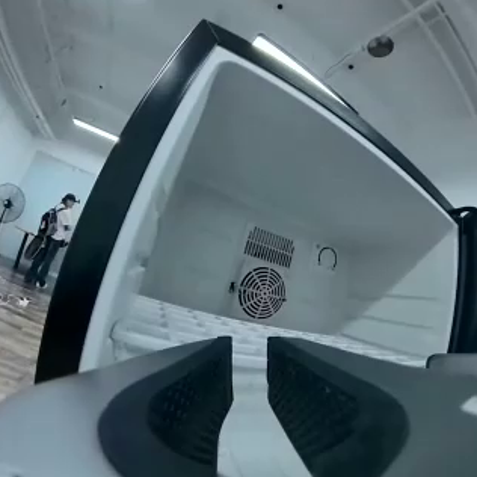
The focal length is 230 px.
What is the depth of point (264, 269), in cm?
34.5
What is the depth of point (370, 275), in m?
0.362
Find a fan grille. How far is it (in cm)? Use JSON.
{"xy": [263, 296], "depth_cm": 33.7}
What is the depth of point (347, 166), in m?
0.212
